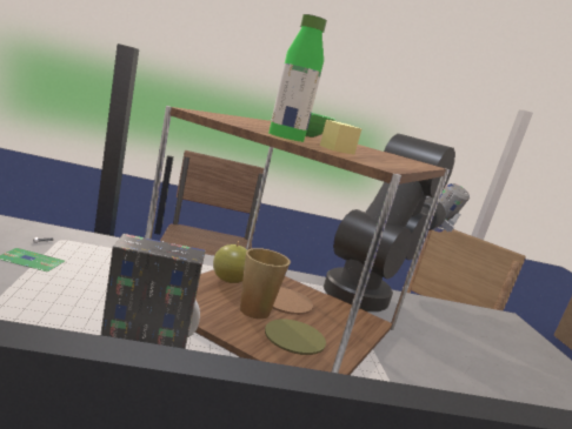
So is the coaster located at (292, 302) further from the camera than 2 m, would you say?
a: No
b: Yes
-> a: No
Pick the nearer of the point at (154, 319) and the point at (223, 341).
a: the point at (154, 319)
b: the point at (223, 341)
-> a: the point at (154, 319)
Which of the block located at (340, 136) and the card located at (31, 259) is the camera farther from?
a: the block
b: the card
-> b: the card
I need to know: is the point at (207, 306) nearer the camera than the point at (313, 276) is?
a: No
b: Yes
-> b: Yes
